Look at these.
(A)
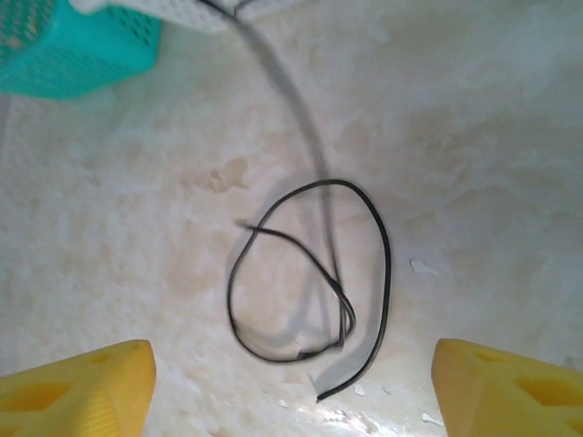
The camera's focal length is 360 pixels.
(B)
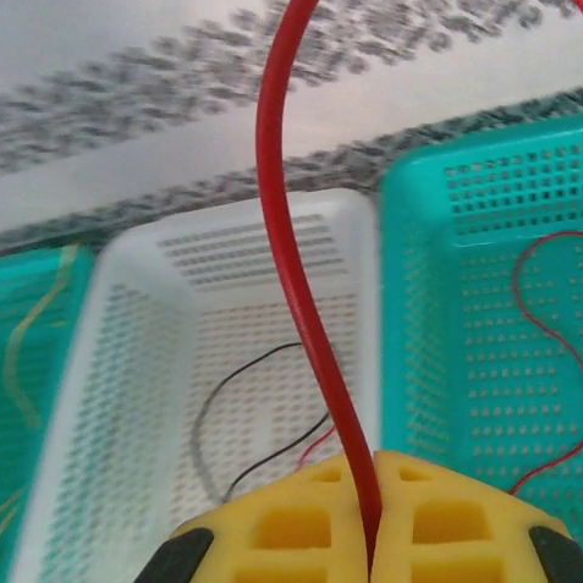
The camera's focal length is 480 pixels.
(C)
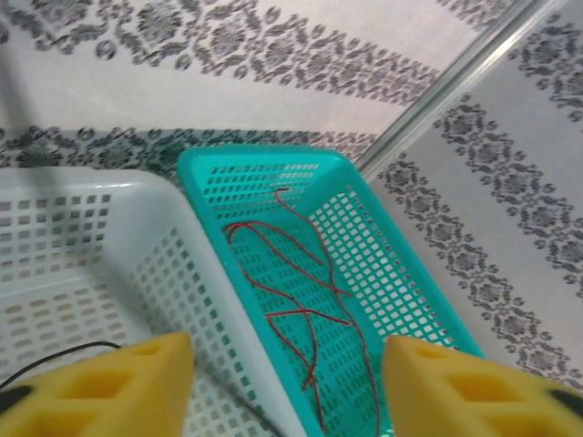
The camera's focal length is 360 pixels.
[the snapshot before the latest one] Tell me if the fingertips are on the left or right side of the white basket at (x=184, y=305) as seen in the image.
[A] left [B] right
B

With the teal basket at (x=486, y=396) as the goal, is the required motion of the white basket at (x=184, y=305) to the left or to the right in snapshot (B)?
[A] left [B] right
B

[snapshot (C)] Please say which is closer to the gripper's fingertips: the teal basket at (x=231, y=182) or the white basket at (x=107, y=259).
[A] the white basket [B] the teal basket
A

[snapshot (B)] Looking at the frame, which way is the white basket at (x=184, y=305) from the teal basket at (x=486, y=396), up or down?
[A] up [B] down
A

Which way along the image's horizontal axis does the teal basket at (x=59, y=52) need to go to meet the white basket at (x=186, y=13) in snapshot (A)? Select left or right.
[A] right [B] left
A

